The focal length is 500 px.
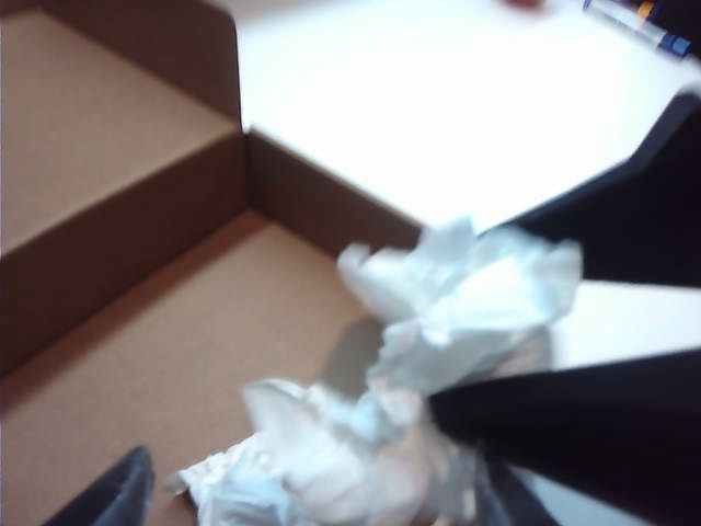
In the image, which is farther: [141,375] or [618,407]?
[141,375]

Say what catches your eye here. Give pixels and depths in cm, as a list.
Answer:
- box floor (165, 372): 23.7 cm
- hanging wad (472, 297): 11.8 cm

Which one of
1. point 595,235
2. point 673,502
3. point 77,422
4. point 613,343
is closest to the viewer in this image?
point 673,502

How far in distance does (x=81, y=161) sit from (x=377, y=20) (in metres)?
0.389

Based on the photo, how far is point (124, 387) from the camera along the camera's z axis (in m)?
0.229

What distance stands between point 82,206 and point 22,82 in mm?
111

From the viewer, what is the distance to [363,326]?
0.270 meters

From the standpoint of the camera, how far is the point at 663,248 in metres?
0.154

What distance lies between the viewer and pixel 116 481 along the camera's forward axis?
0.083m

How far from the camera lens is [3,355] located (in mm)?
219

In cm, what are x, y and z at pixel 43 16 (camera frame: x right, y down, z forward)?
(-20.4, -15.9, 31.9)

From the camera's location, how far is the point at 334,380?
24.6 centimetres

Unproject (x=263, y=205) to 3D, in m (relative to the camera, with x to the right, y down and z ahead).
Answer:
(-0.060, -0.036, 0.307)

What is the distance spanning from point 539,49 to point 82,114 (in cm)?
46.6

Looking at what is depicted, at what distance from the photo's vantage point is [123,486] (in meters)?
0.084

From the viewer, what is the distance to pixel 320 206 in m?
0.277

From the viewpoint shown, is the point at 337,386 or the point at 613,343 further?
the point at 613,343

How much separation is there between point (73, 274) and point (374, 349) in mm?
147
